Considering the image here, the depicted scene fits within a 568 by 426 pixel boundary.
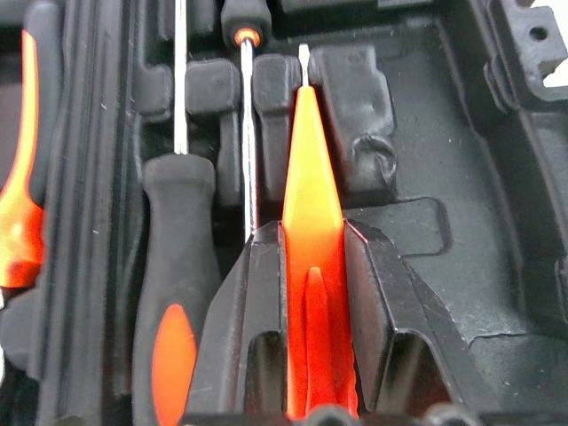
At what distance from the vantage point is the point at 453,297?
0.356 ft

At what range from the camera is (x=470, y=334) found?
0.347 ft

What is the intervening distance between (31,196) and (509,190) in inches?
6.05

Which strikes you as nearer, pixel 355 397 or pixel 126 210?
pixel 355 397

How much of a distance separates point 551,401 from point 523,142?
76mm

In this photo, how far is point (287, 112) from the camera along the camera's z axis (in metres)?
0.12

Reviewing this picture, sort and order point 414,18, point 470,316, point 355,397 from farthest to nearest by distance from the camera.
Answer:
1. point 414,18
2. point 470,316
3. point 355,397

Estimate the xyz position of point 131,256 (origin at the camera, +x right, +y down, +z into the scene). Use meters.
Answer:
(-0.046, 0.013, 0.105)

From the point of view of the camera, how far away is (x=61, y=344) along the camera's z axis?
0.304 feet

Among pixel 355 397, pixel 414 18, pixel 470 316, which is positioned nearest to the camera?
pixel 355 397

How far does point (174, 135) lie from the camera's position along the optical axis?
0.12 meters

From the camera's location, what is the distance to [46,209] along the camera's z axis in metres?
0.10

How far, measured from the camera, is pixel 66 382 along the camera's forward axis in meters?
0.09

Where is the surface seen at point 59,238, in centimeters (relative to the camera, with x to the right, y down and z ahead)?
(-6.6, 0.7, 10.1)

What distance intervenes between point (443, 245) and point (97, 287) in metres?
0.11

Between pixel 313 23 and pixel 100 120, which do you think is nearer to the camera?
pixel 100 120

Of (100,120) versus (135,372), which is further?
(100,120)

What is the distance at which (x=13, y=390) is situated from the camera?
9.9 cm

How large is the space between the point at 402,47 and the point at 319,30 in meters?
0.03

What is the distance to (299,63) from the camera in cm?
12.1

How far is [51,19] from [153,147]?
6.6 cm

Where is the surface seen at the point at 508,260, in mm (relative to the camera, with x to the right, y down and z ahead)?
(72, 15, 111)

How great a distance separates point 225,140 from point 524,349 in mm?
113
